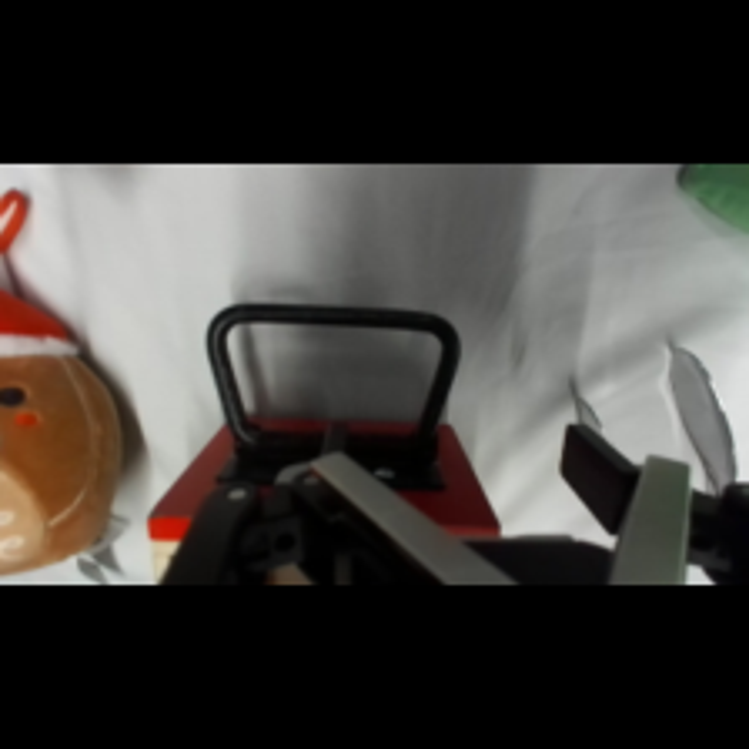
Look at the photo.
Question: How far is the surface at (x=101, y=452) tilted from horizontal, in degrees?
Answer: 80 deg

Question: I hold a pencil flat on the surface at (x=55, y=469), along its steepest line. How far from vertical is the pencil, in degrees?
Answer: 29 deg

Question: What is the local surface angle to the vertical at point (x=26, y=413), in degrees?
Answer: 34 deg

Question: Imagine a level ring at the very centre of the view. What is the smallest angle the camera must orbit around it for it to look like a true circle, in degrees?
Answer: 16 deg

